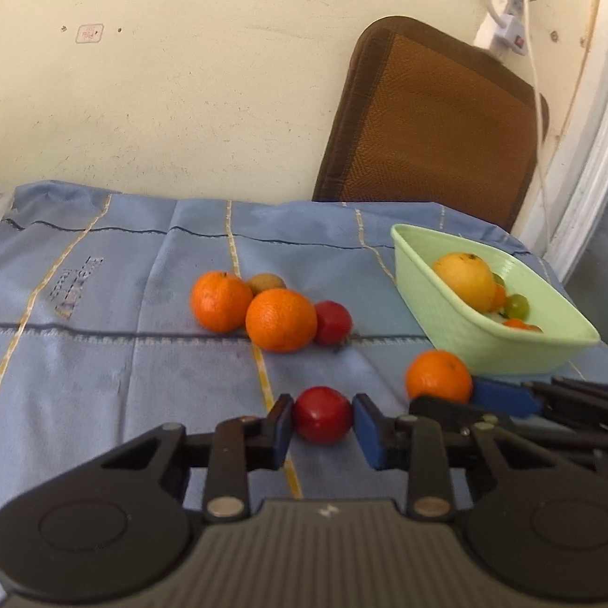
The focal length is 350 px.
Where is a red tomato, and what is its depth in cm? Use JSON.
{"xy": [334, 322], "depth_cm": 21.3}
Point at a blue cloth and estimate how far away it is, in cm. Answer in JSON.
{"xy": [86, 374], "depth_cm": 15.0}
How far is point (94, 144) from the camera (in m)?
0.306
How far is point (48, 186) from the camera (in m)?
0.296
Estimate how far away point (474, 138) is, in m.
0.429
